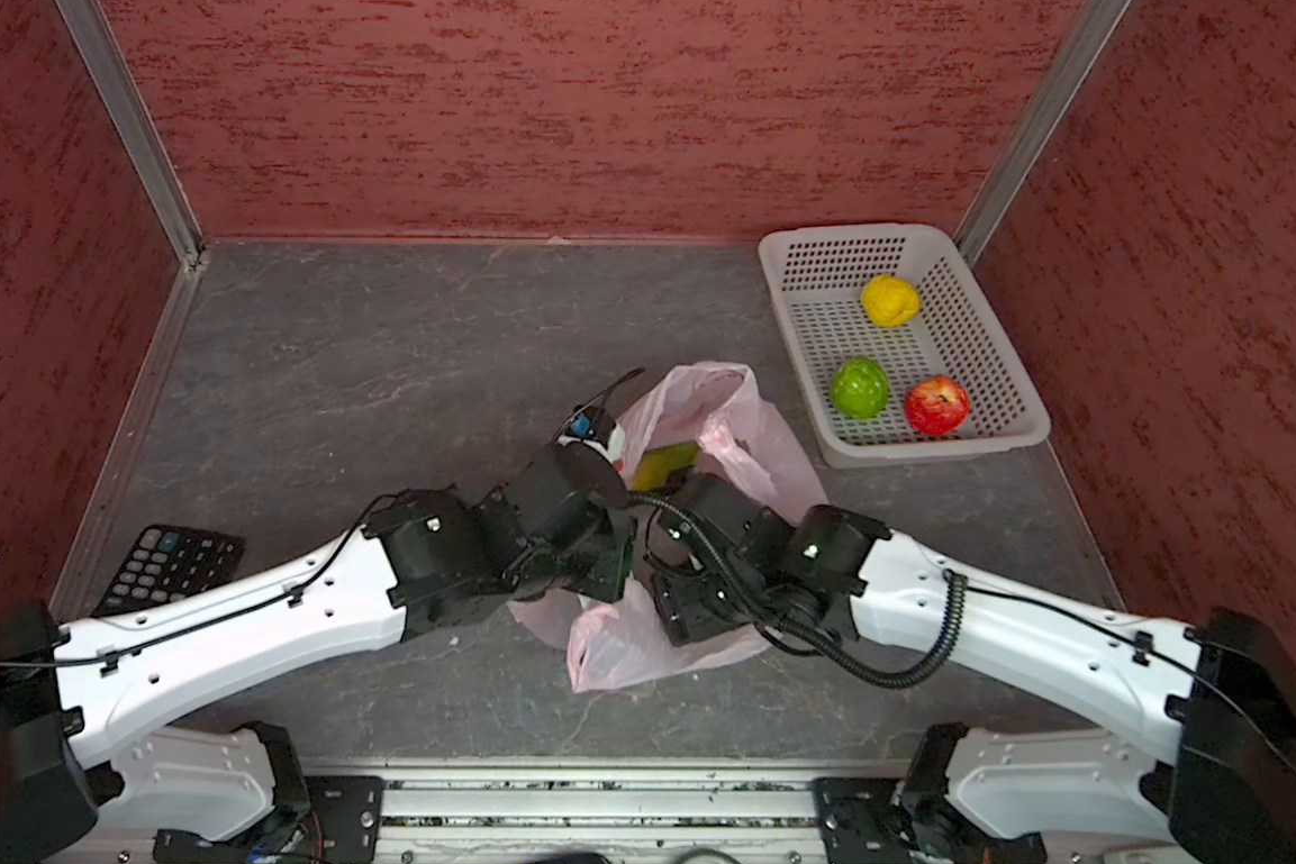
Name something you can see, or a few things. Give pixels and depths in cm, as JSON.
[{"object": "black cable ring", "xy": [705, 852], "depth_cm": 73.6}, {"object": "aluminium front rail", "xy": [714, 824], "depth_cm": 76.5}]
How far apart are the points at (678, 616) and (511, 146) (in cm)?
66.3
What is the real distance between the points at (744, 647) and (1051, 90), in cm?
81.1
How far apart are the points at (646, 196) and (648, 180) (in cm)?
3.4
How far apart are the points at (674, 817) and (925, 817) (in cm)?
22.4
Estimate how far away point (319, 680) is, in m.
0.838
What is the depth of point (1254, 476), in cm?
77.5
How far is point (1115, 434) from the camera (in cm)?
96.3
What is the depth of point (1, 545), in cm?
84.8
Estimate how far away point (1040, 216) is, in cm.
111.3
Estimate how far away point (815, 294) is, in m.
1.162
